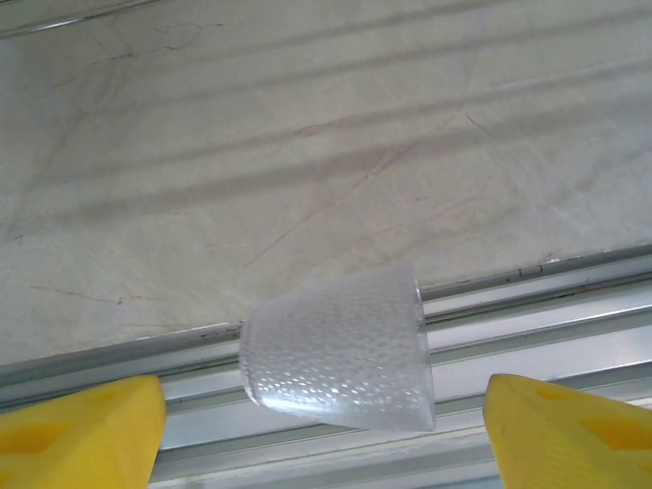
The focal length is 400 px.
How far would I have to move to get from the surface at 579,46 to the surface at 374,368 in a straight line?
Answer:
0.182 metres
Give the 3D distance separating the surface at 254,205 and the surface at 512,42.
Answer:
0.152 metres
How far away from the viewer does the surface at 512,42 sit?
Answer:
0.193 metres
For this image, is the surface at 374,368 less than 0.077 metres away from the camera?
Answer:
No
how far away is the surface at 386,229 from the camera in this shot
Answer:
0.209 metres
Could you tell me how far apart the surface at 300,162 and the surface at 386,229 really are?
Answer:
0.057 metres
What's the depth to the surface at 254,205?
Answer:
0.212 metres
